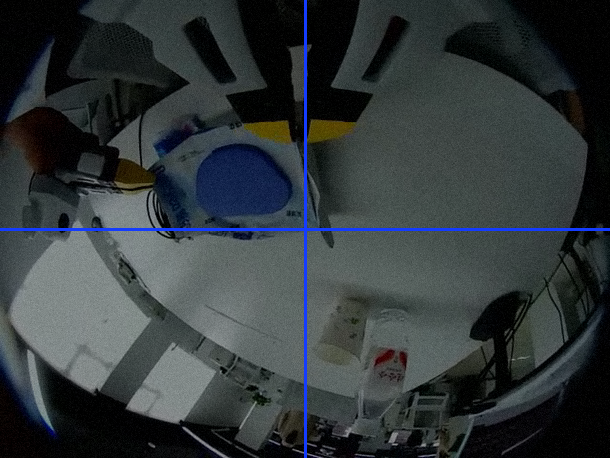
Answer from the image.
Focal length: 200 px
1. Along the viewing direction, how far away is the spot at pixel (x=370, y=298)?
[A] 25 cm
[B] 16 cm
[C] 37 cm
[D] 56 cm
A
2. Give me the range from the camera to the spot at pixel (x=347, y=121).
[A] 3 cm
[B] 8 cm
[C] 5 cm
B
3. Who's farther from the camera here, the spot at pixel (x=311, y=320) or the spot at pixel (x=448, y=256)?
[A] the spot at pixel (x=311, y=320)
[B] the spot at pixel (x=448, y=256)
A
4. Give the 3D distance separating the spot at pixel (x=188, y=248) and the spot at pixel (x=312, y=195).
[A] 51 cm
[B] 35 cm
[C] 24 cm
B
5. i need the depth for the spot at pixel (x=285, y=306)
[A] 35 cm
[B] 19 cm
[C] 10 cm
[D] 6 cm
A
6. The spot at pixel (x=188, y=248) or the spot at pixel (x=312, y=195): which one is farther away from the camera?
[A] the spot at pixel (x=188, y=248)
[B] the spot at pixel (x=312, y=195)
A
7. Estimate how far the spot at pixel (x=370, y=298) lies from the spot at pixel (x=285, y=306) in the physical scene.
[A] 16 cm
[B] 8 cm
A
